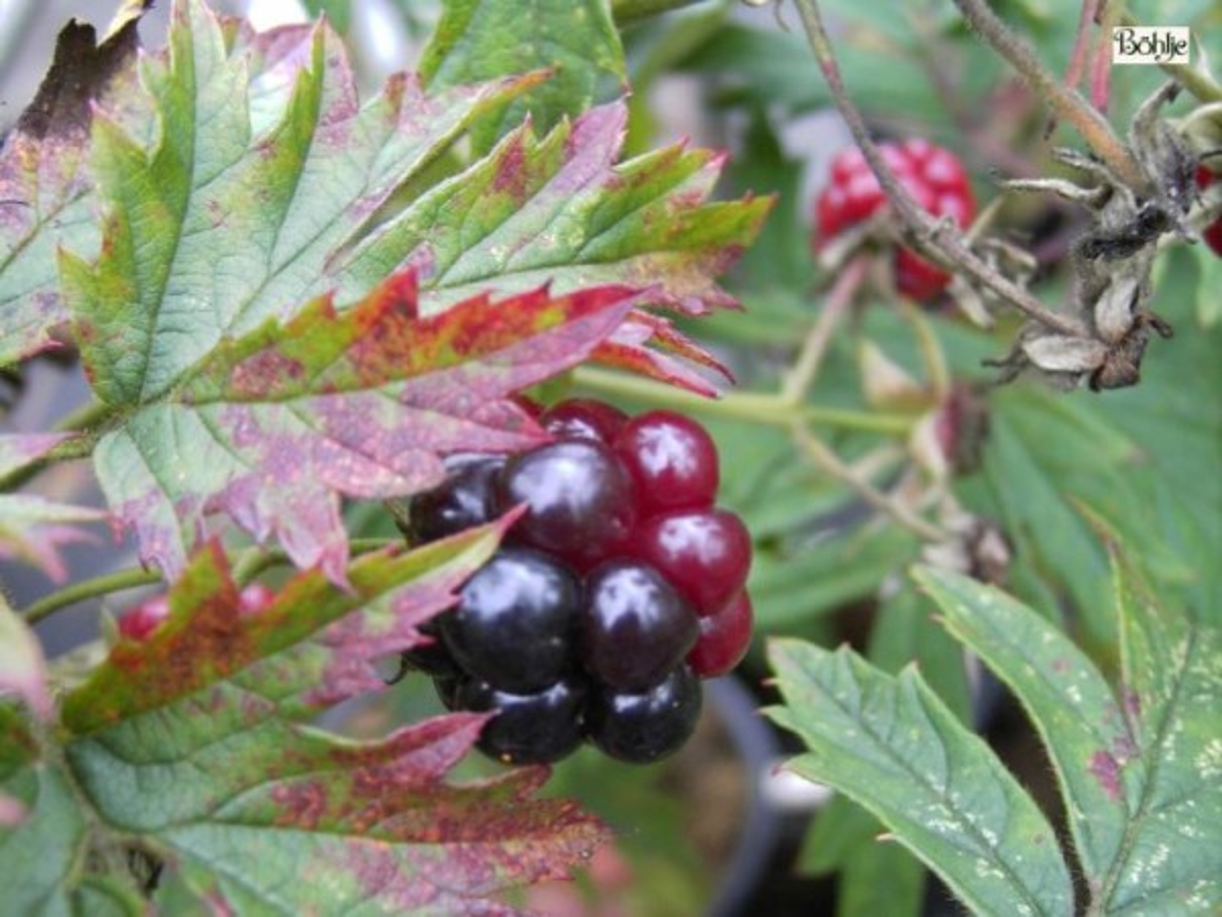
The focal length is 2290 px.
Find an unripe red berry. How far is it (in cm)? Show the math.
Pixel: (919, 182)
Edges: (829, 182), (968, 223)
Size in pixels = √((968 − 829)² + (223 − 182)²) = 145 px
Actual size ≈ 1.3 cm
Distance = focal length × actual size ÷ size in pixels = 2290 × 1.3 ÷ 145 = 20.5 cm
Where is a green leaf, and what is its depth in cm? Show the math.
Pixel: (341, 416)
Edges: (108, 498), (630, 302)
Size in pixels = √((630 − 108)² + (498 − 302)²) = 558 px
Actual size ≈ 3.1 cm
Distance = focal length × actual size ÷ size in pixels = 2290 × 3.1 ÷ 558 = 12.7 cm
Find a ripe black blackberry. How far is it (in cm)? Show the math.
Pixel: (589, 587)
Edges: (532, 763), (650, 412)
Size in pixels = √((650 − 532)² + (763 − 412)²) = 370 px
Actual size ≈ 2.1 cm
Distance = focal length × actual size ÷ size in pixels = 2290 × 2.1 ÷ 370 = 13.0 cm
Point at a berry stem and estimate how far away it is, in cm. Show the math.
Pixel: (738, 404)
Edges: (575, 380), (909, 428)
Size in pixels = √((909 − 575)² + (428 − 380)²) = 337 px
Actual size ≈ 2.9 cm
Distance = focal length × actual size ÷ size in pixels = 2290 × 2.9 ÷ 337 = 19.7 cm
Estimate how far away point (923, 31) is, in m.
0.25
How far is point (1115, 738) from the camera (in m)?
0.15
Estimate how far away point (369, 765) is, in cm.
12.7
